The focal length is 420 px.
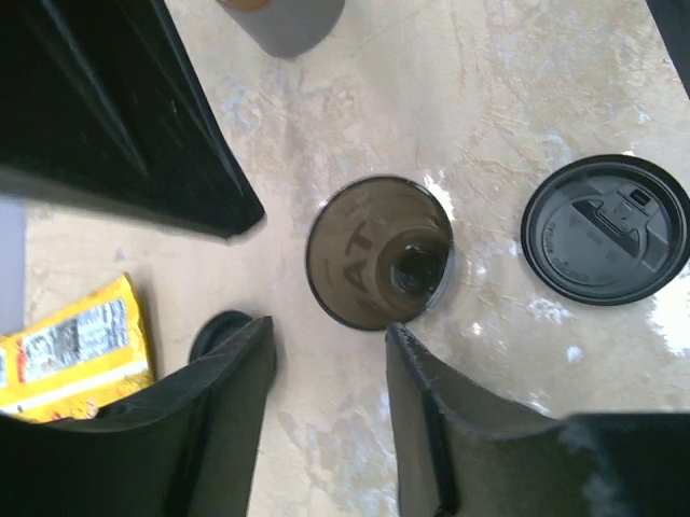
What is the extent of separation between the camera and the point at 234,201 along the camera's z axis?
4.86 inches

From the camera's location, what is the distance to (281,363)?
357mm

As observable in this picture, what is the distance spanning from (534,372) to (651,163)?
0.486 feet

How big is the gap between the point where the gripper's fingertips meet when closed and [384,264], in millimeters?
172

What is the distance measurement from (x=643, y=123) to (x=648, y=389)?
169mm

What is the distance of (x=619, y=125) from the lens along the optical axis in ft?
0.91

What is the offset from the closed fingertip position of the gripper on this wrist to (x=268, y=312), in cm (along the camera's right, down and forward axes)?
(-6.5, 2.0, 22.2)

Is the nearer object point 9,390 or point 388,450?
point 388,450

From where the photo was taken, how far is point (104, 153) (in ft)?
0.33

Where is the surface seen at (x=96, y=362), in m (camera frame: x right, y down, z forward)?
(-0.256, 0.101, 0.416)

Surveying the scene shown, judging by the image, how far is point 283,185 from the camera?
385 mm

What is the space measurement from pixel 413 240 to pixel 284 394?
0.17 metres

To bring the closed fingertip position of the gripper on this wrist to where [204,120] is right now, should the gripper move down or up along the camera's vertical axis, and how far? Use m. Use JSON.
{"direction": "up", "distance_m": 0.063}

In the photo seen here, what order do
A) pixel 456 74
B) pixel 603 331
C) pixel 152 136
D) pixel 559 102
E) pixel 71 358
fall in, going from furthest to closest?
pixel 71 358
pixel 456 74
pixel 559 102
pixel 603 331
pixel 152 136

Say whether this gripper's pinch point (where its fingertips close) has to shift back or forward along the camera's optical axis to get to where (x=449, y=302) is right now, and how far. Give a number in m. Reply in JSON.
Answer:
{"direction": "forward", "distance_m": 0.158}

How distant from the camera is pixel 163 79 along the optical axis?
0.11m

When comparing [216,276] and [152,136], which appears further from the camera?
[216,276]

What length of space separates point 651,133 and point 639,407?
0.17 metres

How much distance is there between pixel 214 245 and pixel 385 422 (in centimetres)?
23.1

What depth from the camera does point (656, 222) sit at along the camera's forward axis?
252 mm

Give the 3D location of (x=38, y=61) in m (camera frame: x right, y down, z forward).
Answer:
(-0.070, -0.044, 0.092)

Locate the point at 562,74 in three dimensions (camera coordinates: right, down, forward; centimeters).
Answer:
(15.0, -13.4, 29.7)

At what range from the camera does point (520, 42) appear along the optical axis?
12.35 inches

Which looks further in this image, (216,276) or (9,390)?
(9,390)

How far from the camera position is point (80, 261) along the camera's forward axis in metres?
0.49

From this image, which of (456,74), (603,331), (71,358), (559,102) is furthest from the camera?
(71,358)

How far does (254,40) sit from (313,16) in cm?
6.9
